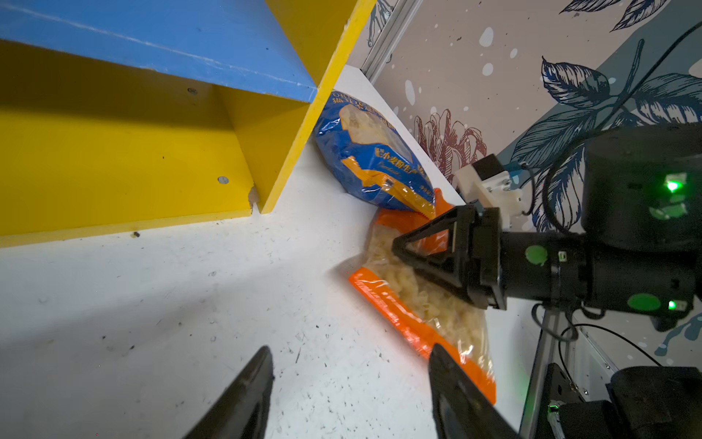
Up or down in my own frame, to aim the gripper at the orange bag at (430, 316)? down
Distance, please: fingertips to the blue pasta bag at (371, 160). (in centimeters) approximately 26.2 centimetres
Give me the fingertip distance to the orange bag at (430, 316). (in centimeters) approximately 18.4 centimetres
